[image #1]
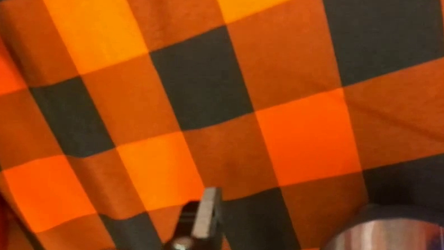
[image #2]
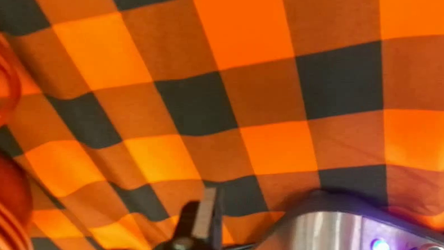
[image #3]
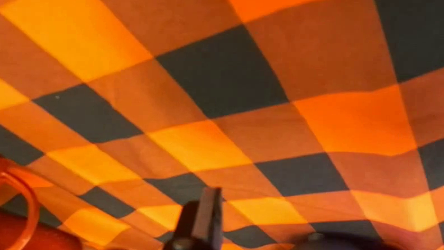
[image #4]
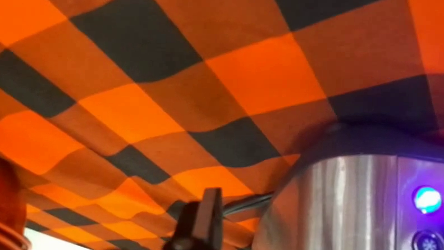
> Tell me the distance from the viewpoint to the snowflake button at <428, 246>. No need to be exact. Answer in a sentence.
That's 147 mm.
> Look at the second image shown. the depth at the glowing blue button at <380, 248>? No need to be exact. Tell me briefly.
About 220 mm from the camera.
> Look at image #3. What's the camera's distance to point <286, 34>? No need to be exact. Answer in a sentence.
The camera is 131 mm from point <286, 34>.
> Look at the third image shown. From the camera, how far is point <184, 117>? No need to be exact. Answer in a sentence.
Point <184, 117> sits about 185 mm away.
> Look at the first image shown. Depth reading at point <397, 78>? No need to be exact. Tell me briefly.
Roughly 161 mm.
